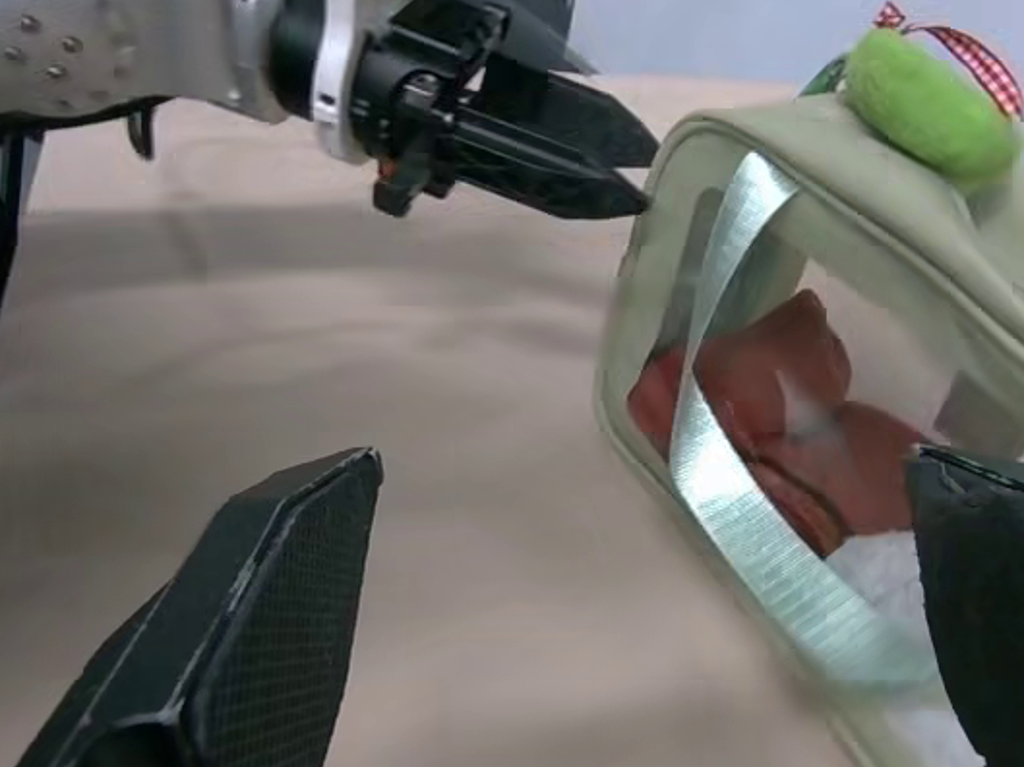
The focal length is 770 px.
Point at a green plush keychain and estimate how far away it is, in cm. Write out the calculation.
Pixel: (947, 121)
Edge pixels: (856, 46), (1022, 148)
Apparent span = √((1022 − 856)² + (148 − 46)²) = 195 px
Actual span ≈ 5.8 cm
Depth = focal length × actual span ÷ apparent span = 770 × 5.8 ÷ 195 = 22.9 cm
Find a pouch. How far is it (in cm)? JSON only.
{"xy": [817, 363], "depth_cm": 25.3}
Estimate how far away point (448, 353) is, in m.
0.34
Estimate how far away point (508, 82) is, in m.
0.28
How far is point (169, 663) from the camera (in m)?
0.06
